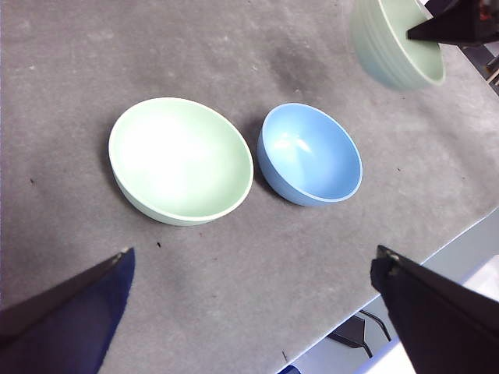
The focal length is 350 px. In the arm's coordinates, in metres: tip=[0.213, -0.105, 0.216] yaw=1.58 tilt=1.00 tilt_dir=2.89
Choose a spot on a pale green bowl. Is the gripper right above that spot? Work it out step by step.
Pale green bowl: at (181, 159)
Where the gripper would land: (159, 351)
Error right in the image ≈ -0.008 m (as if seen from straight overhead; perspective puts the point's pixel right of the landing spot)
Error up in the image ≈ 0.189 m
Image right, in the arm's axes = (cos(yaw), sin(yaw)) = (cos(1.58), sin(1.58)) = (-0.009, 1.000)
Image up, in the arm's axes = (-sin(yaw), cos(yaw)) = (-1.000, -0.009)
Move = error right × image right + error up × image up = -0.008 × (-0.009, 1.000) + 0.189 × (-1.000, -0.009) = (-0.189, -0.010) m
Goal = tip + move = (0.213, -0.105) + (-0.189, -0.010) = (0.024, -0.115) m
Distance to move = √((-0.189)² + (-0.010)²) = 0.189 m
Lined up (within 0.02 m)? 0.189 ≥ 0.02, so no
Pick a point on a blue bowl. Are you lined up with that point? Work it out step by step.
Blue bowl: at (309, 157)
Where the gripper would land: (159, 351)
Error right in the image ≈ 0.158 m
Error up in the image ≈ 0.245 m
Image right, in the arm's axes = (cos(yaw), sin(yaw)) = (cos(1.58), sin(1.58)) = (-0.009, 1.000)
Image up, in the arm's axes = (-sin(yaw), cos(yaw)) = (-1.000, -0.009)
Move = error right × image right + error up × image up = 0.158 × (-0.009, 1.000) + 0.245 × (-1.000, -0.009) = (-0.246, 0.156) m
Goal = tip + move = (0.213, -0.105) + (-0.246, 0.156) = (-0.033, 0.051) m
Distance to move = √((-0.246)² + 0.156²) = 0.291 m
Lined up (within 0.02 m)? 0.291 ≥ 0.02, so no
